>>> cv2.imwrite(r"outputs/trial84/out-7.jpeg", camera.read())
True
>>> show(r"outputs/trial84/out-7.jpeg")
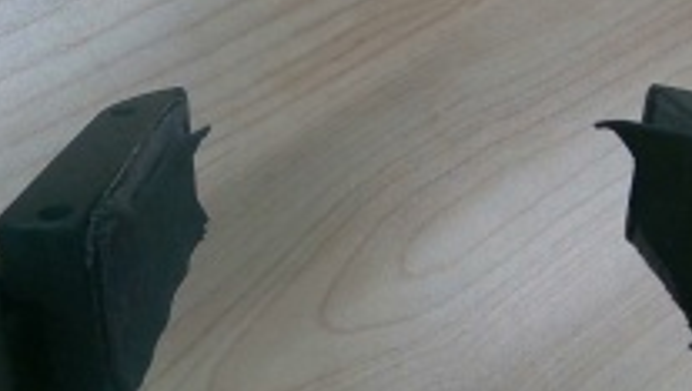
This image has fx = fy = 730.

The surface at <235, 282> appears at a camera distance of 6.6 in.
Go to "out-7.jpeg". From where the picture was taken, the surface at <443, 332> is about 6.8 in away.
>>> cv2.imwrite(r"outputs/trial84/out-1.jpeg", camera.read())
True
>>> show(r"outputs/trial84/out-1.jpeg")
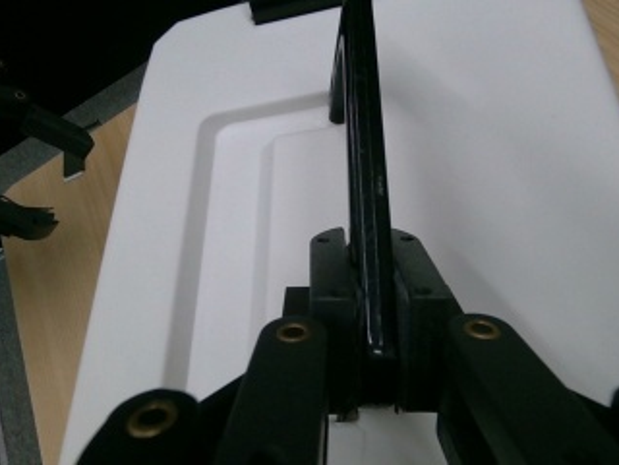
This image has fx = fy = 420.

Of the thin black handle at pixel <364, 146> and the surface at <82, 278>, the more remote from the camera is the surface at <82, 278>.
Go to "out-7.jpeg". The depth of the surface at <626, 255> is 7.1 in.
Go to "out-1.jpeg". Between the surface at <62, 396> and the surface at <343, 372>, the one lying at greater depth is the surface at <62, 396>.
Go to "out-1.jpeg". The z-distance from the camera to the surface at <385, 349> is 3.1 in.
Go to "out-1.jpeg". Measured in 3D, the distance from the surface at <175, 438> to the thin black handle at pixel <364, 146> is 2.7 in.
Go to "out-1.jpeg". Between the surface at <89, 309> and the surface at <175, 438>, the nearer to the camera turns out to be the surface at <175, 438>.
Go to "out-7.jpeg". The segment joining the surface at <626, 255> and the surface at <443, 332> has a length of 2.0 in.
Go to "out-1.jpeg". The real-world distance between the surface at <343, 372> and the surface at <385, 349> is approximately 0.4 in.
